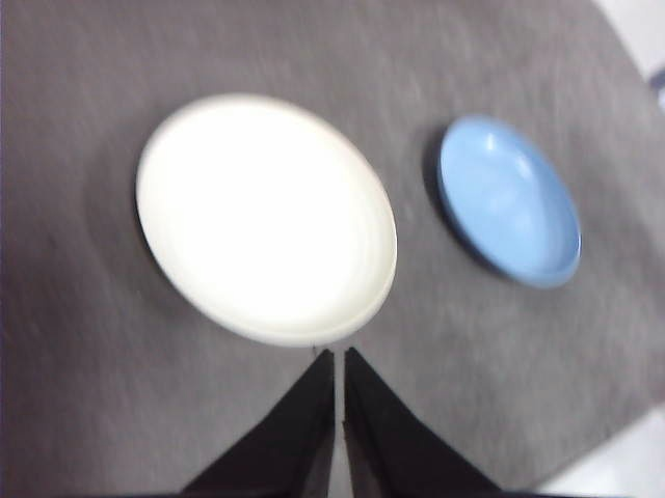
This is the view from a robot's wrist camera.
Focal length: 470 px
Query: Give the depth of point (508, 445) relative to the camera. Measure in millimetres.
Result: Approx. 397 millimetres.
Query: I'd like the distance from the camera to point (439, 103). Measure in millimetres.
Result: Approx. 555 millimetres.
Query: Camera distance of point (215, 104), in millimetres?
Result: Approx. 361 millimetres.
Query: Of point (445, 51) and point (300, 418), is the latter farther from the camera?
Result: No.
